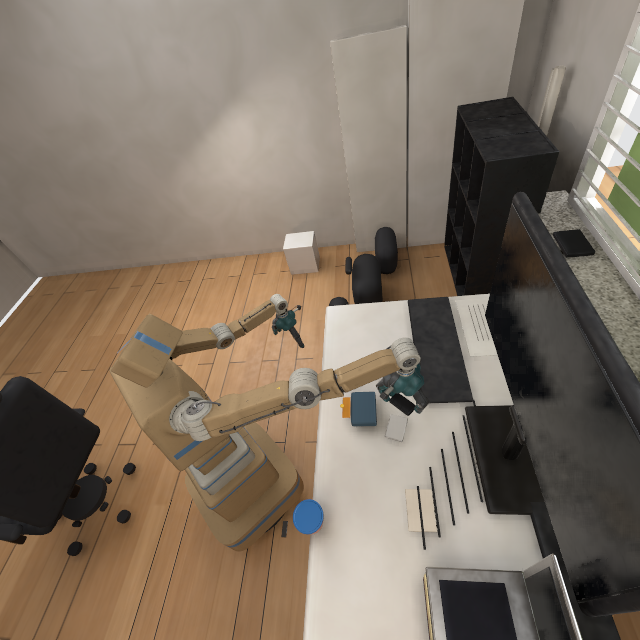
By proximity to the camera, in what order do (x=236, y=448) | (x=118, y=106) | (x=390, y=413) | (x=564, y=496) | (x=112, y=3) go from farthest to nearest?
(x=118, y=106) → (x=112, y=3) → (x=236, y=448) → (x=390, y=413) → (x=564, y=496)

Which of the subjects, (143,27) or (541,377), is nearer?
(541,377)

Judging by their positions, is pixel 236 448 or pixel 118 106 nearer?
pixel 236 448

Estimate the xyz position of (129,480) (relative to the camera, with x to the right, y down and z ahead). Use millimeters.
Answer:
(-1193, 1005, 2254)

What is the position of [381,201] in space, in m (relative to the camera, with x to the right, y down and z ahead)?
(0.501, -0.966, 2.935)

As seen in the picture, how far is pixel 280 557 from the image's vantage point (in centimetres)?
183.4

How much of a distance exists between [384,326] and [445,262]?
157.9 cm

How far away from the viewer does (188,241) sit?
353.9 cm

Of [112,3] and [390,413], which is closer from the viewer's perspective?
[390,413]

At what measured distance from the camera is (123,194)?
3191mm

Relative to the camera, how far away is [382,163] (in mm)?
2700

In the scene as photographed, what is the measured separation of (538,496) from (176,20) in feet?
10.20

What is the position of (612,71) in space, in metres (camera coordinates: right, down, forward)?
(1.311, -1.113, 1.613)

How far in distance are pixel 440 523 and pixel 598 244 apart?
145.7 centimetres

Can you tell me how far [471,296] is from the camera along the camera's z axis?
178.2 cm

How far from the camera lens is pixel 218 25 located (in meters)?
2.25

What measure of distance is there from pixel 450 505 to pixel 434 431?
26.2 centimetres

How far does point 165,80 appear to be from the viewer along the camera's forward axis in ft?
8.20

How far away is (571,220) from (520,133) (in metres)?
0.51

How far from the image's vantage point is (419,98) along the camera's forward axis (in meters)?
2.37

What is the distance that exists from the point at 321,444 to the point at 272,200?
2.35 m

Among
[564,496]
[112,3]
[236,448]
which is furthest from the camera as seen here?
[112,3]

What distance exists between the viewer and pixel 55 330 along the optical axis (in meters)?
3.37
